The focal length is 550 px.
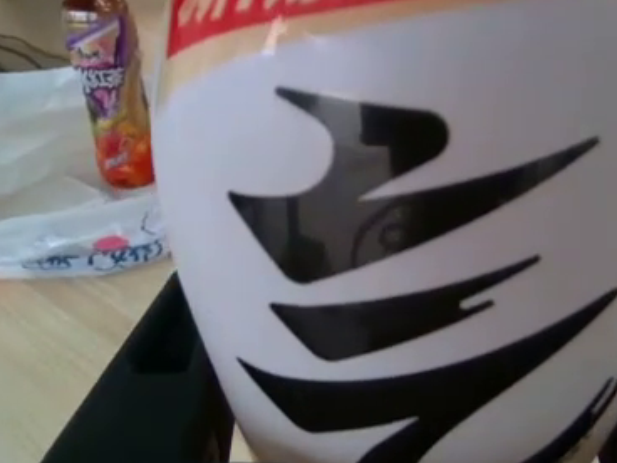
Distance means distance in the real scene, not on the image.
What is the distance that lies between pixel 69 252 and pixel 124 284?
4.5 cm

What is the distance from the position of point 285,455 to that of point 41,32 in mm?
1155

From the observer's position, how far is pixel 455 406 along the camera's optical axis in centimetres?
6.3

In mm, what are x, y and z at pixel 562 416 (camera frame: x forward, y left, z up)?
(66, -32, -23)

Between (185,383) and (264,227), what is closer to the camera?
(264,227)

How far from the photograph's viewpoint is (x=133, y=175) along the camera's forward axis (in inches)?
22.11

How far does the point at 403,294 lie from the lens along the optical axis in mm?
58

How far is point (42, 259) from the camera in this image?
1.350ft

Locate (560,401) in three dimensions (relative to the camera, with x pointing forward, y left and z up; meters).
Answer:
(0.065, -0.031, -0.021)

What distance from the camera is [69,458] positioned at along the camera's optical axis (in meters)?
0.07

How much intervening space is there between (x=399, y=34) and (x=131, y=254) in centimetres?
40.3

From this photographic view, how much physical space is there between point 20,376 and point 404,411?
1.184ft

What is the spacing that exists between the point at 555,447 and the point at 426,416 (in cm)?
2.0

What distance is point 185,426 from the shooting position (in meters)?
0.07

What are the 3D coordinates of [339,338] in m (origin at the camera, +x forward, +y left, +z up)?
(0.062, -0.004, -0.012)

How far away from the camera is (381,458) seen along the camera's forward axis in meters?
0.07

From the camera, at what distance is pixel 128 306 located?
0.41 m

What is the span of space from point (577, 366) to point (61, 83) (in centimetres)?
59.7

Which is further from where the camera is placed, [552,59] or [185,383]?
[185,383]

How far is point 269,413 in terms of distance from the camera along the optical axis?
0.07 meters
